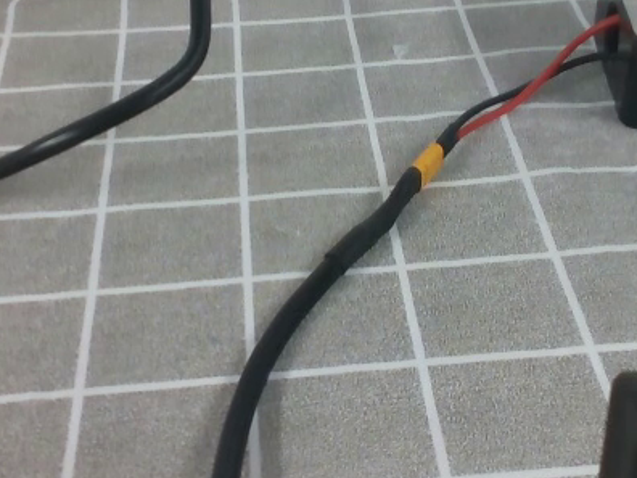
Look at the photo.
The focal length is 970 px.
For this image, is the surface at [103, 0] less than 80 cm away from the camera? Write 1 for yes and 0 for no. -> 1
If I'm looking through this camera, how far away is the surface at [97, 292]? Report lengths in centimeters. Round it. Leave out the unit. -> 30
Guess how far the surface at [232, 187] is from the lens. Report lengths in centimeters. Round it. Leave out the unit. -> 34
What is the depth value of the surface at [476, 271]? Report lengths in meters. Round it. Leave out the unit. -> 0.30
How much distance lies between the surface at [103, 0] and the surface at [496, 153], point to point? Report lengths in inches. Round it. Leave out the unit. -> 8
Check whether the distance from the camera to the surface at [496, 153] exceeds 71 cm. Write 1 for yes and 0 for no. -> 0
